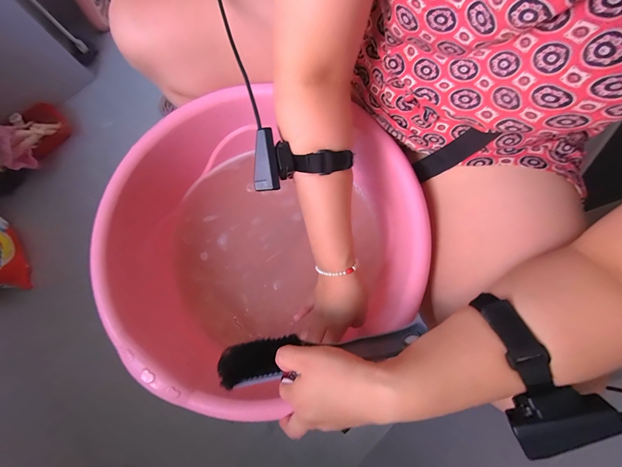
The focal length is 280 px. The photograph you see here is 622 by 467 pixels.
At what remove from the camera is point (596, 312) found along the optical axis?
20.2cm

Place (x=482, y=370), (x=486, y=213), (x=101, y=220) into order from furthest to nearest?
(x=101, y=220)
(x=486, y=213)
(x=482, y=370)

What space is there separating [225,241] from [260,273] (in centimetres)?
8.7

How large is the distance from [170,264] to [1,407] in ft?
2.440

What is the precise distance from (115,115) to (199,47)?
0.974m

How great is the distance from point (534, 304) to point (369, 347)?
163mm

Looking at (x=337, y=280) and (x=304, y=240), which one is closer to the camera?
(x=337, y=280)

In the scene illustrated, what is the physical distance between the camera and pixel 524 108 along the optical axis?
0.252m

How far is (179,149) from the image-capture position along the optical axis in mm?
458

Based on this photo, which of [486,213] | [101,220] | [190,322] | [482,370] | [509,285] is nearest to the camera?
[482,370]

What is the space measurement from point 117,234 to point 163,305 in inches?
5.02

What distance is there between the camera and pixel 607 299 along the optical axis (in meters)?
0.202

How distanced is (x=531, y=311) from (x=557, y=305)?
1.7 centimetres

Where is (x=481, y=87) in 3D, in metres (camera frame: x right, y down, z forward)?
(0.169, -0.145, 0.281)

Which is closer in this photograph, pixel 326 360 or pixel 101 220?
pixel 326 360

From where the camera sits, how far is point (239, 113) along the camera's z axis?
46.6 cm

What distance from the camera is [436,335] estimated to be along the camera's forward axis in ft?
0.839

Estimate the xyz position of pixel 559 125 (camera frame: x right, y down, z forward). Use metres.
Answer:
(0.219, -0.094, 0.248)

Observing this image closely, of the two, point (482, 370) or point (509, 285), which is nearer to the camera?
point (482, 370)

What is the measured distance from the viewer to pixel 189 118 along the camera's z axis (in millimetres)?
435

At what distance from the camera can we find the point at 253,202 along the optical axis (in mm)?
526

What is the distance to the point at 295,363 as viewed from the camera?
0.895ft

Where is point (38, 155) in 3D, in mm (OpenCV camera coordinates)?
(-901, -256, 934)
